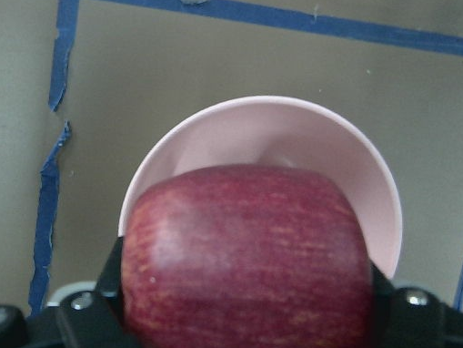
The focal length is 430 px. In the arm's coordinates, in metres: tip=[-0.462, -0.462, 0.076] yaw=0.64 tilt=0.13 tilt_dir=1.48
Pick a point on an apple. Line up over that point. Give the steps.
Apple: pixel (246, 269)
Spot straight below the gripper: (233, 257)
Error right in the picture ≈ -0.002 m
Error up in the picture ≈ 0.013 m, after correcting for the viewing angle (in raw pixels, the point is below the landing spot)
Picture right, in the arm's axes = (cos(yaw), sin(yaw)) = (cos(0.64), sin(0.64)) = (0.802, 0.597)
Picture up, in the arm's axes = (-sin(yaw), cos(yaw)) = (-0.597, 0.802)
Move = error right · picture right + error up · picture up = -0.002 · (0.802, 0.597) + 0.013 · (-0.597, 0.802) = (-0.009, 0.009) m
Goal = tip + move = (-0.462, -0.462) + (-0.009, 0.009) = (-0.471, -0.453) m
Length of the move = √((-0.009)² + 0.009²) = 0.013 m
Lined up before the move (within 0.02 m)? 0.013 < 0.02, so yes
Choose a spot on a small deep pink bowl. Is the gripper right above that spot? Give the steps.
Small deep pink bowl: pixel (265, 128)
Spot straight below the gripper: (233, 257)
Error right in the picture ≈ 0.025 m
Error up in the picture ≈ 0.045 m
Picture right, in the arm's axes = (cos(yaw), sin(yaw)) = (cos(0.64), sin(0.64)) = (0.802, 0.597)
Picture up, in the arm's axes = (-sin(yaw), cos(yaw)) = (-0.597, 0.802)
Move = error right · picture right + error up · picture up = 0.025 · (0.802, 0.597) + 0.045 · (-0.597, 0.802) = (-0.007, 0.051) m
Goal = tip + move = (-0.462, -0.462) + (-0.007, 0.051) = (-0.469, -0.411) m
Length of the move = √((-0.007)² + 0.051²) = 0.051 m
Lined up (within 0.02 m)? 0.051 ≥ 0.02, so no
